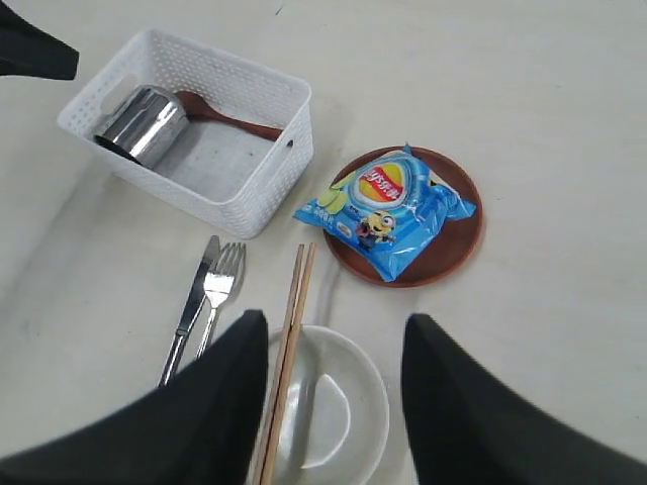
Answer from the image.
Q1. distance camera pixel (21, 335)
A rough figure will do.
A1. Roughly 0.48 m from the viewpoint.

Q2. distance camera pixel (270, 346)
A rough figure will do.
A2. Roughly 0.40 m from the viewpoint.

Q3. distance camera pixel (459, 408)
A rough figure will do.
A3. Roughly 0.08 m from the viewpoint.

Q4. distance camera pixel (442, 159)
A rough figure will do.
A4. Roughly 0.49 m from the viewpoint.

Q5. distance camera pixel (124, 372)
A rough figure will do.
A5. Roughly 0.45 m from the viewpoint.

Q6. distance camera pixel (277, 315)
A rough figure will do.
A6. Roughly 0.45 m from the viewpoint.

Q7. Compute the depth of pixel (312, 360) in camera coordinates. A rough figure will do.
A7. Maybe 0.41 m.

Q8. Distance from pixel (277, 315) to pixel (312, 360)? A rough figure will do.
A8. The distance is about 0.06 m.

